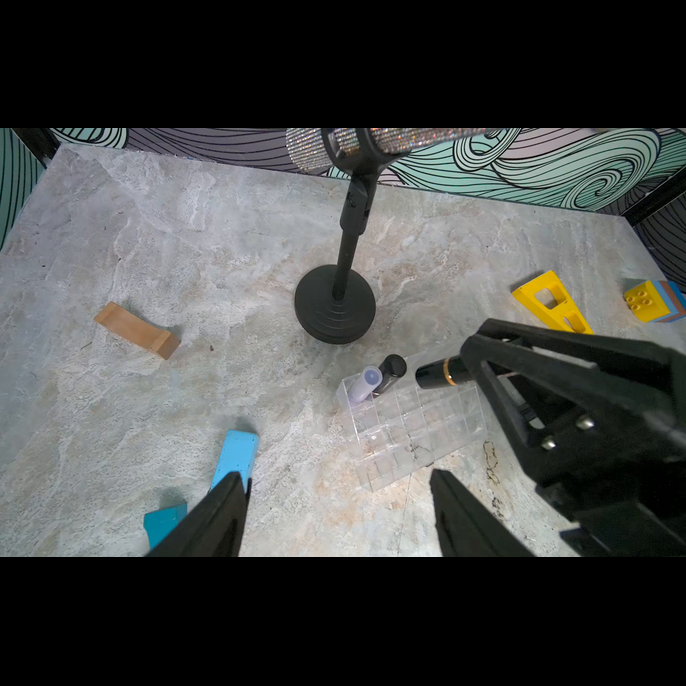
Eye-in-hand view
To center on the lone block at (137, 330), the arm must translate left.
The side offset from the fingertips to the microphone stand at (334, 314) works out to 0.005 m to the left.
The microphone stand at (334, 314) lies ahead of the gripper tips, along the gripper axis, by 0.232 m.
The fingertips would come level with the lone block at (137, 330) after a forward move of 0.182 m.
